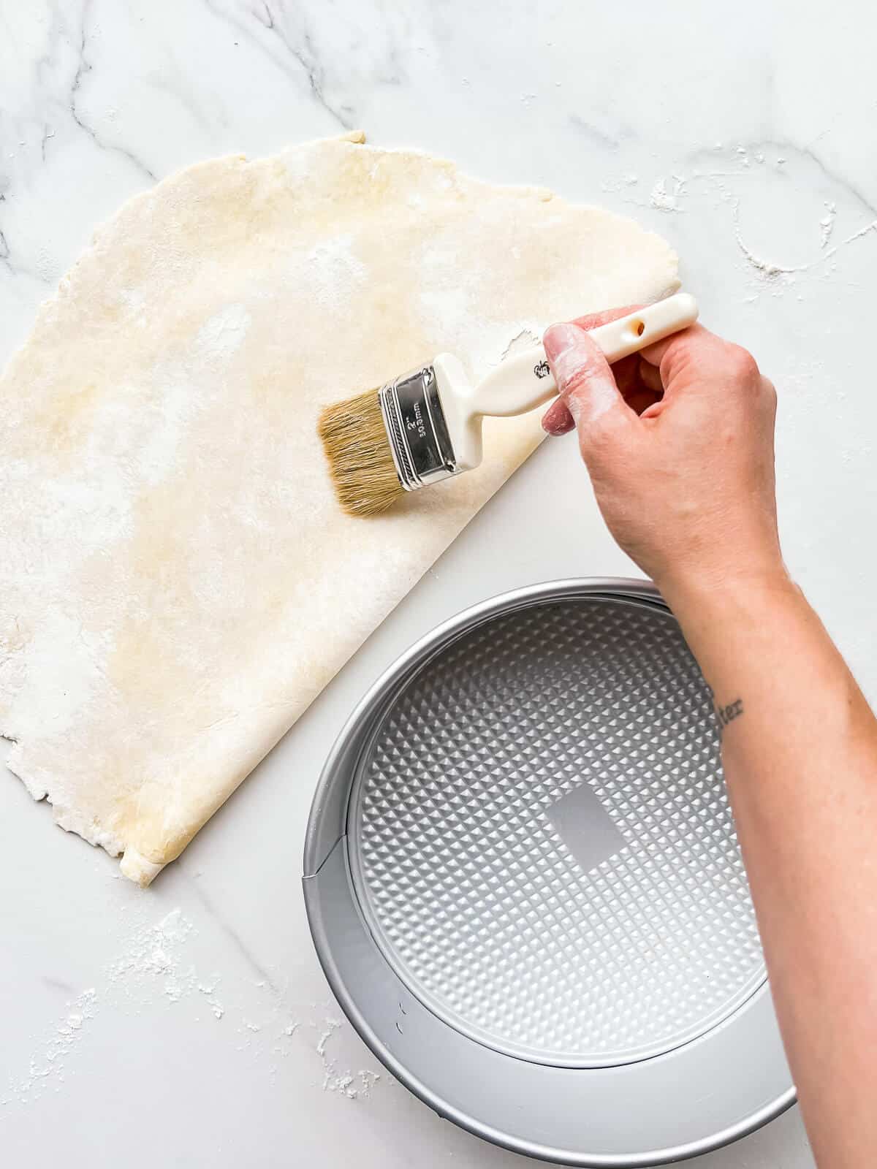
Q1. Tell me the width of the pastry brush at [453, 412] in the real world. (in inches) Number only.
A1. 2.0

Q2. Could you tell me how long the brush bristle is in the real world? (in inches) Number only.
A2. 2.2

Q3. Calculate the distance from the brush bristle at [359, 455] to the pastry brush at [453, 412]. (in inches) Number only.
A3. 2.5

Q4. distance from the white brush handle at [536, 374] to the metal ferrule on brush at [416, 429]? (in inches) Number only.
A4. 2.7

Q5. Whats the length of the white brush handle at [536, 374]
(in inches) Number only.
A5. 4.5

